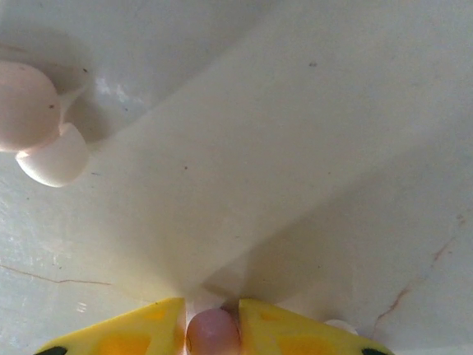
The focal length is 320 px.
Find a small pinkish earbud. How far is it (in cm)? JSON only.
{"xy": [212, 341], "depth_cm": 8.2}
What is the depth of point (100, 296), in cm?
9.9
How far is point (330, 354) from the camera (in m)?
0.065
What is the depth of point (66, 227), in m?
0.081
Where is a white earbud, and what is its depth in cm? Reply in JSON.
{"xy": [4, 105], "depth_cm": 5.0}
